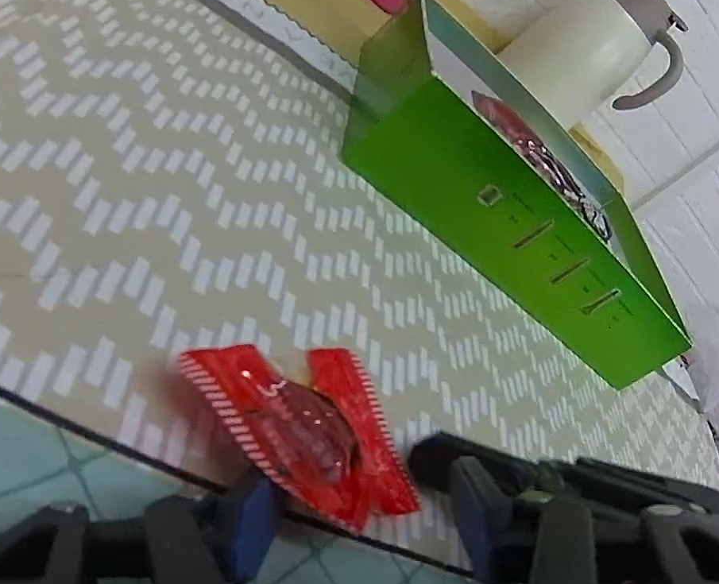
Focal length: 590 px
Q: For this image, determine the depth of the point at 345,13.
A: Approximately 48cm.
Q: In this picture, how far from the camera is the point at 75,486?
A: That's 12cm.
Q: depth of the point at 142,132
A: Its depth is about 21cm.
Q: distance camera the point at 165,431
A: I'd say 15cm.
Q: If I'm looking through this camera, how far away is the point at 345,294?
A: Its depth is about 24cm.
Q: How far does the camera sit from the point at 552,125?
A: I'd estimate 49cm.
